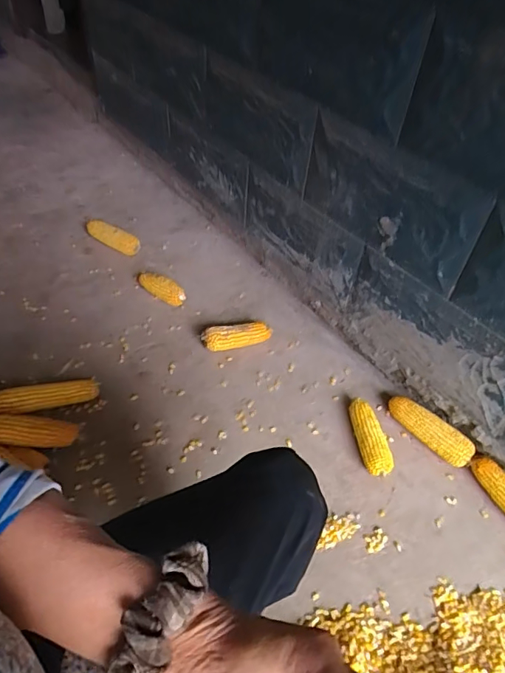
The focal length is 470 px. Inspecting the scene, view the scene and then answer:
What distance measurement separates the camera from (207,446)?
1.001m

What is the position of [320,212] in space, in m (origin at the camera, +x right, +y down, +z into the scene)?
(0.154, -0.281, 1.061)

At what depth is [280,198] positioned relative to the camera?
1.162 meters

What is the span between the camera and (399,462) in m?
0.984

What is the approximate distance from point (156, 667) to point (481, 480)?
867 millimetres

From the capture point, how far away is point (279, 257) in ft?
4.132

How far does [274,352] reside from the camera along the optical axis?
1179 millimetres

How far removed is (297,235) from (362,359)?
13.77 inches

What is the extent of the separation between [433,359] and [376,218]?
1.000ft

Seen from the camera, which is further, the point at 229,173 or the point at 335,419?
the point at 229,173

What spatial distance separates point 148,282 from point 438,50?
857mm

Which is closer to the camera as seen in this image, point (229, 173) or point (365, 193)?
point (365, 193)

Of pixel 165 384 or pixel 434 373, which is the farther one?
pixel 165 384

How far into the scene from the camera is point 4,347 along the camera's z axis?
111.1cm

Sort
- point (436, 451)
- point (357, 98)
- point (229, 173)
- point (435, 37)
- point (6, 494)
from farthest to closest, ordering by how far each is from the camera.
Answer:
point (229, 173) → point (436, 451) → point (357, 98) → point (435, 37) → point (6, 494)

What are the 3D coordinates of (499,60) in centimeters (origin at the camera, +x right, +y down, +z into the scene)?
(33.5, -37.5, 63.7)

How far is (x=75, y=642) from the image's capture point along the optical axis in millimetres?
252

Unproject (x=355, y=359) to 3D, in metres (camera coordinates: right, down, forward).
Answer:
(0.257, 0.058, 1.174)

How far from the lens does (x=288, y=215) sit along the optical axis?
3.851ft

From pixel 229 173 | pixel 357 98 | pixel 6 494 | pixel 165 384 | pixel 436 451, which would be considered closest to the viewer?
pixel 6 494

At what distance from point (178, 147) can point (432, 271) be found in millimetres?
887

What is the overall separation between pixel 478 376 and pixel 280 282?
60.7 centimetres

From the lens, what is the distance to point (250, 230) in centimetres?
133.4
